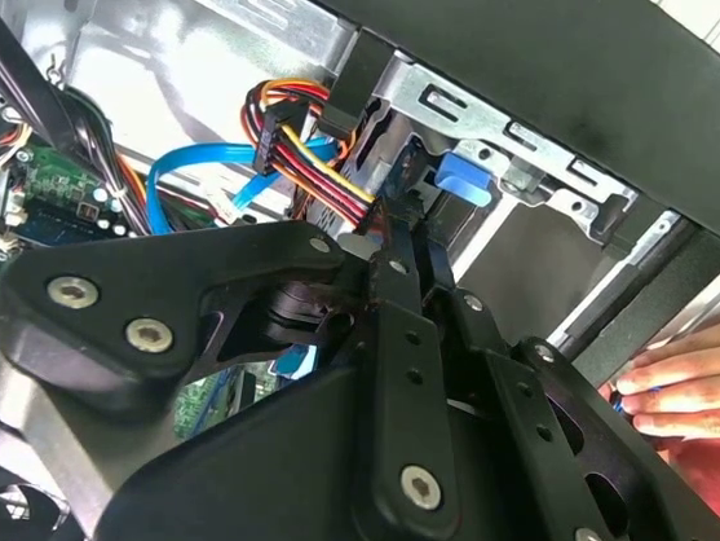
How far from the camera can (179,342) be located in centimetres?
7.5

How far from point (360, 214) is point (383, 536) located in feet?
0.34

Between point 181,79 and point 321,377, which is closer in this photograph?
point 321,377

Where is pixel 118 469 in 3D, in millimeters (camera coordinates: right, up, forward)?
(-32, -26, 67)

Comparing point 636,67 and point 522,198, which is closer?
point 636,67

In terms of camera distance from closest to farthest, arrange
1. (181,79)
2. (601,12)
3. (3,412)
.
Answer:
(3,412), (601,12), (181,79)

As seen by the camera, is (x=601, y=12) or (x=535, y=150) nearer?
(x=601, y=12)

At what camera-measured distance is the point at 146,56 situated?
0.27 m

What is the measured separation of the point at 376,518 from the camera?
0.204ft

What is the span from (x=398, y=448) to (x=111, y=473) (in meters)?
0.04

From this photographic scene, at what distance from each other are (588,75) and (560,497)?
3.76 inches

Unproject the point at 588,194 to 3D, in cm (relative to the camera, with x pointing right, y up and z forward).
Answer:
(6.6, 2.2, 14.5)

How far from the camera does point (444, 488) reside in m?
0.07

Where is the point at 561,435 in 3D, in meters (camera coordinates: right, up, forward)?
(0.035, -0.029, 0.089)

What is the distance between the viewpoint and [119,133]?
29.5cm

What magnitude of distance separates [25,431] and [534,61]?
0.403 ft

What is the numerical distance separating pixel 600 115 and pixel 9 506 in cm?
41.4

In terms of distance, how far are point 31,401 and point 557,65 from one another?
0.404 feet

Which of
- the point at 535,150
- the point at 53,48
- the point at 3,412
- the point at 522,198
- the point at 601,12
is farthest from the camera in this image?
the point at 53,48

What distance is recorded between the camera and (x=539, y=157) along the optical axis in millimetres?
137

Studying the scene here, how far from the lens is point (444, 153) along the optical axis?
14.9 cm

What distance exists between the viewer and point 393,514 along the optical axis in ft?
0.20

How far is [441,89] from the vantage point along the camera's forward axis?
4.91 inches
